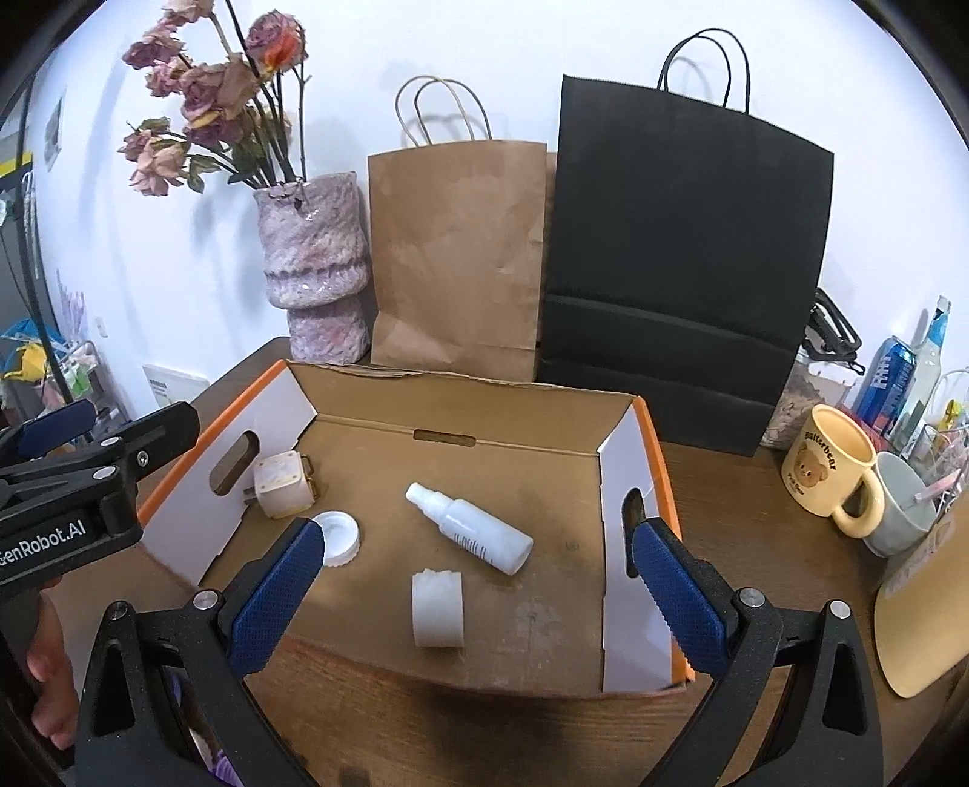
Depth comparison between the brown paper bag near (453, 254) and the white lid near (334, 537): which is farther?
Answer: The brown paper bag is deeper.
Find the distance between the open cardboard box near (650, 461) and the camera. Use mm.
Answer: Estimated at 228 millimetres.
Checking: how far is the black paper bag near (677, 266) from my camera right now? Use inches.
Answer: Roughly 10.2 inches from the viewpoint.
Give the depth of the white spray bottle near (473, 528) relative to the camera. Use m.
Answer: The white spray bottle near (473, 528) sits about 0.232 metres away.
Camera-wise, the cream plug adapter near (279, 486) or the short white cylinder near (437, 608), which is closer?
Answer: I'd say the short white cylinder.
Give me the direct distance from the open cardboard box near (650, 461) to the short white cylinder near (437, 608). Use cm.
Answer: It's about 16.2 centimetres.
